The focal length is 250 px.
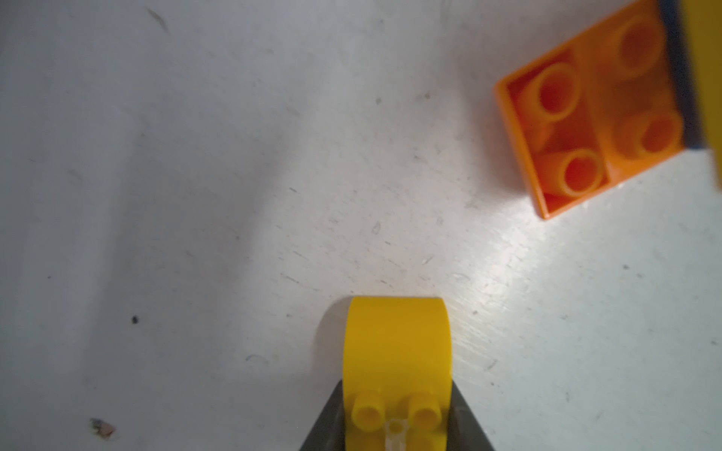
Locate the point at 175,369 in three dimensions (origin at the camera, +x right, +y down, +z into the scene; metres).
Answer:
(-0.078, 0.046, 0.096)

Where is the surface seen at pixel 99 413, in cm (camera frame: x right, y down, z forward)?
(-11.4, 6.6, 10.3)

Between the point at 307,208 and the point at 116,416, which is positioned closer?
the point at 307,208

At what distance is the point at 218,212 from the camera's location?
80 mm

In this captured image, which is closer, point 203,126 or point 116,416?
point 203,126

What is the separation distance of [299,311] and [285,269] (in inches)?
0.58

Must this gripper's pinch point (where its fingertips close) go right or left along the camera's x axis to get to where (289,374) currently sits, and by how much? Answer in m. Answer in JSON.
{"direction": "left", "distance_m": 0.034}

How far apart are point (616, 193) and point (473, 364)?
0.07 meters

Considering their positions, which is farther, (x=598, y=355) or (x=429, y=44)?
(x=598, y=355)

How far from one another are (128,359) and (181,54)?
103mm

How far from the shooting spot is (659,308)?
0.08 m

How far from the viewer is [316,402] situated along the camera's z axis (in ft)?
0.32

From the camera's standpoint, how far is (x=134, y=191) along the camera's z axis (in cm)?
7.9

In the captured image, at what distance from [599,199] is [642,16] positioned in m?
0.04

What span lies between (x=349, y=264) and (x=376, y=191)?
24 millimetres

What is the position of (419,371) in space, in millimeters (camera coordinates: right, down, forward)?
(12, 36, 74)

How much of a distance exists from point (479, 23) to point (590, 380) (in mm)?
115

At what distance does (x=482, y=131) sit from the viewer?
7.1 centimetres

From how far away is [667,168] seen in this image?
72mm

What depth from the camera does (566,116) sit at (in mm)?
57

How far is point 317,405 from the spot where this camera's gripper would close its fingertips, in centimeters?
2.6

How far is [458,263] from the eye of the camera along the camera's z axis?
0.08 meters

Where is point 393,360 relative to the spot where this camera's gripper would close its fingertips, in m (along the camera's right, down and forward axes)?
(0.004, -0.017, -0.021)

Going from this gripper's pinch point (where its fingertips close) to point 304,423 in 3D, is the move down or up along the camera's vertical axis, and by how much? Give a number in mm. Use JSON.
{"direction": "down", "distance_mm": 18}

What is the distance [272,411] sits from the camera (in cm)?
10.0
